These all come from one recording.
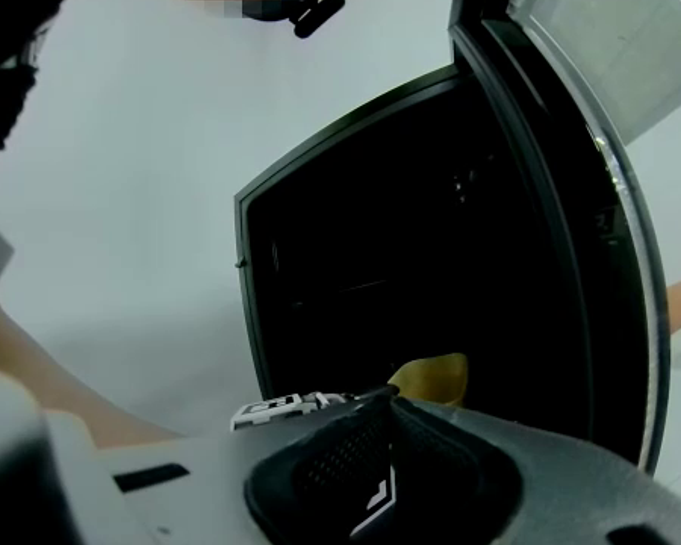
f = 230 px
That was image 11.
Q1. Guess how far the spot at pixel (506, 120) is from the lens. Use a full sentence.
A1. The spot at pixel (506, 120) lies at roughly 4 inches from the camera.

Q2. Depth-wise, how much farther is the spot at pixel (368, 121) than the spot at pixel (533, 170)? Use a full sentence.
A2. Behind the spot at pixel (533, 170), at a greater camera distance, sits the spot at pixel (368, 121), by 5 inches.

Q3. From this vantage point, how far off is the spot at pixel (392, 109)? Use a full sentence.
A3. From the viewpoint of this photo, the spot at pixel (392, 109) is 8 inches away.

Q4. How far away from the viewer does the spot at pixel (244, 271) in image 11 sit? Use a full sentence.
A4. The distance from the camera to the spot at pixel (244, 271) in image 11 is 12 inches.

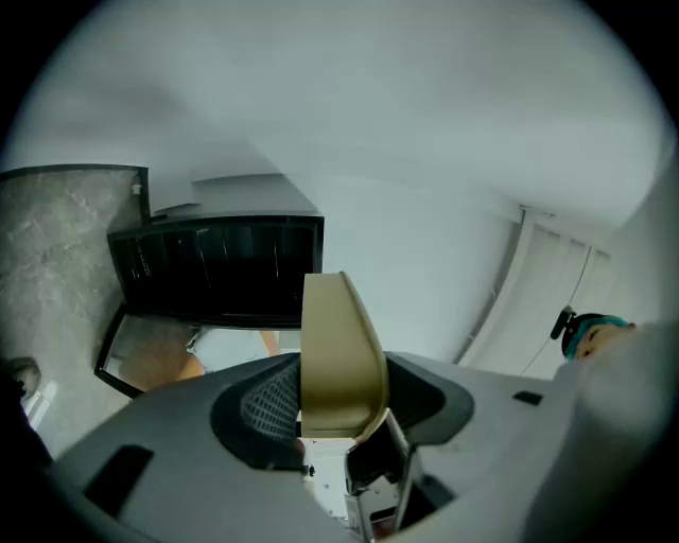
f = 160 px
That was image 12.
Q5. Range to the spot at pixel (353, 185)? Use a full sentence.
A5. In camera coordinates, the spot at pixel (353, 185) has a depth of 28 inches.

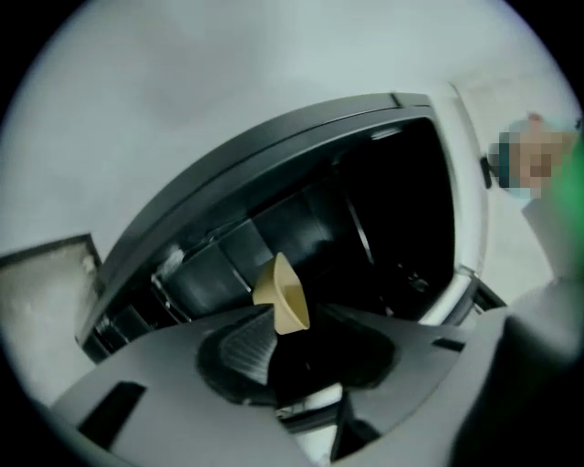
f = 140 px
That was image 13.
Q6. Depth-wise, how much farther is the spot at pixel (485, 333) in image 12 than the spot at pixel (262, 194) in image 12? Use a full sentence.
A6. The camera's distance to the spot at pixel (485, 333) in image 12 is greater than its distance to the spot at pixel (262, 194) in image 12 by 23 inches.

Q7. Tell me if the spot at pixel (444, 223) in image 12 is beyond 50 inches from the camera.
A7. no

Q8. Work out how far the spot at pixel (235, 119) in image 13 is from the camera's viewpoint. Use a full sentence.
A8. In camera coordinates, the spot at pixel (235, 119) in image 13 has a depth of 12 inches.

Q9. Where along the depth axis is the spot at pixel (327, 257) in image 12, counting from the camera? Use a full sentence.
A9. The picture puts the spot at pixel (327, 257) in image 12 at a depth of 34 inches.

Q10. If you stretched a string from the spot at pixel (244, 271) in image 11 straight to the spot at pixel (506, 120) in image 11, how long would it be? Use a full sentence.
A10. The spot at pixel (244, 271) in image 11 and the spot at pixel (506, 120) in image 11 are 13 inches apart.

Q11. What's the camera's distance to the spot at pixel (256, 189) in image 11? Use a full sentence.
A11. The range from the camera to the spot at pixel (256, 189) in image 11 is 12 inches.

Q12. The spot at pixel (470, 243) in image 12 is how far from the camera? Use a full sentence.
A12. The camera sees the spot at pixel (470, 243) in image 12 at a depth of 37 inches.

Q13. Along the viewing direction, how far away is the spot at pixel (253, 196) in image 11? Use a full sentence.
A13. In camera coordinates, the spot at pixel (253, 196) in image 11 has a depth of 13 inches.

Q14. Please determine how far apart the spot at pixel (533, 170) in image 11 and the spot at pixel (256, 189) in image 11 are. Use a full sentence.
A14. The estimated distance from the spot at pixel (256, 189) in image 11 to the spot at pixel (533, 170) in image 11 is 13 inches.

